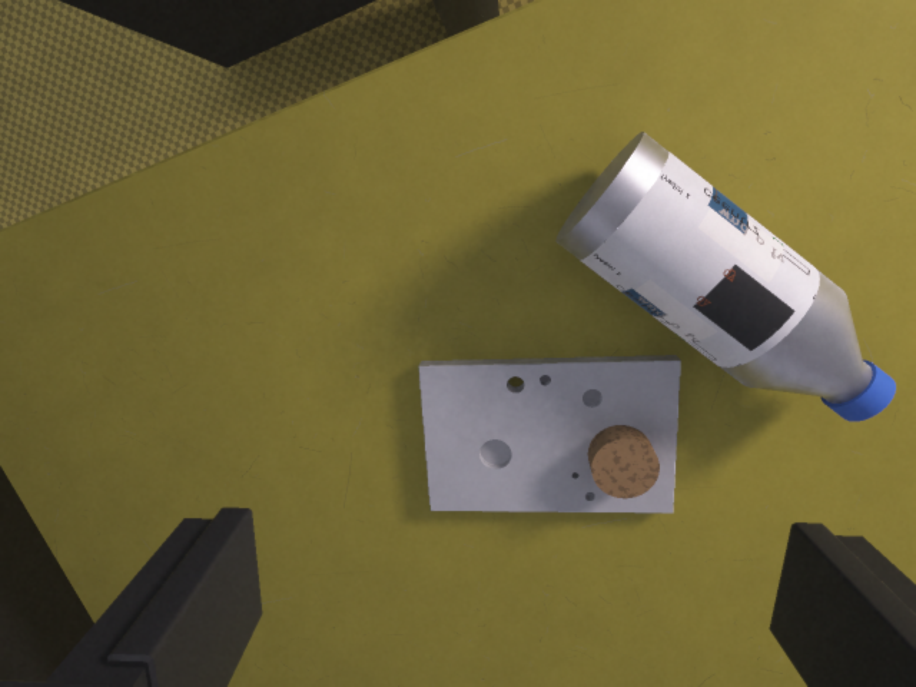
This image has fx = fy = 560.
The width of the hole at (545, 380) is 0.007 metres.
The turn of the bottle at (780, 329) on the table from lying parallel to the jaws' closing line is 35 deg.
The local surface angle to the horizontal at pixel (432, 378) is 0 deg.
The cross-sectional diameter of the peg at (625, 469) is 0.038 metres.
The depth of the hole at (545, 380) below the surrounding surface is 0.006 metres.
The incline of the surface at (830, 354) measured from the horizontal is 29 deg.
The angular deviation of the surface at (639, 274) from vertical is 51 deg.
